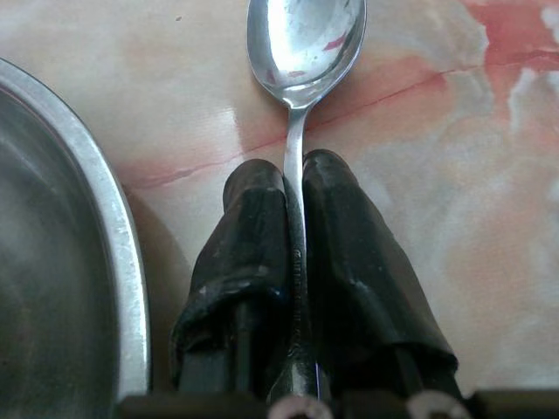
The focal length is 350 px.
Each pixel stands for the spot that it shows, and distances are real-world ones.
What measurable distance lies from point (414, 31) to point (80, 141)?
131 millimetres

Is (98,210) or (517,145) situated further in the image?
(517,145)

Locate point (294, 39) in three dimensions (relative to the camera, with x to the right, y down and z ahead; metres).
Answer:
(0.005, -0.059, 0.123)

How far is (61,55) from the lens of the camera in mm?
133

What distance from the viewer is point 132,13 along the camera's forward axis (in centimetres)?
14.4

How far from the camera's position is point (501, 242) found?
10.5cm

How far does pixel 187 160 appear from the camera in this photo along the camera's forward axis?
0.374ft

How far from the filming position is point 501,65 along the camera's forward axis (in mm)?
136

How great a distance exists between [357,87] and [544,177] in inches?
2.69

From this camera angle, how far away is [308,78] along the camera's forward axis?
0.406ft

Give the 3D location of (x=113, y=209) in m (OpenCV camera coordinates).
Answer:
(-0.031, 0.000, 0.067)

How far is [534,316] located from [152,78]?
5.62 inches

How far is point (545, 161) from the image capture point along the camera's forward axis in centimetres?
11.8

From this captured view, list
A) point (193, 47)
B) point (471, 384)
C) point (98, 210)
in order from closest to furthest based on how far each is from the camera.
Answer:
point (98, 210)
point (471, 384)
point (193, 47)

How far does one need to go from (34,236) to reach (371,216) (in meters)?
0.091

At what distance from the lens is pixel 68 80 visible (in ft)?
0.420

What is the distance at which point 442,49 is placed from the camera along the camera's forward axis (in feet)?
0.455

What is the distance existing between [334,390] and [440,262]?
52 mm

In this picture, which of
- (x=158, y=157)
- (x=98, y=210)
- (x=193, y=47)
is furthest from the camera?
(x=193, y=47)

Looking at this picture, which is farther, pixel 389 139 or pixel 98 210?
pixel 389 139

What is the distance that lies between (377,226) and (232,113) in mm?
68

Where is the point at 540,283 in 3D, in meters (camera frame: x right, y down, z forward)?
(0.074, 0.021, 0.100)

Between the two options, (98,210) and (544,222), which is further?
(544,222)
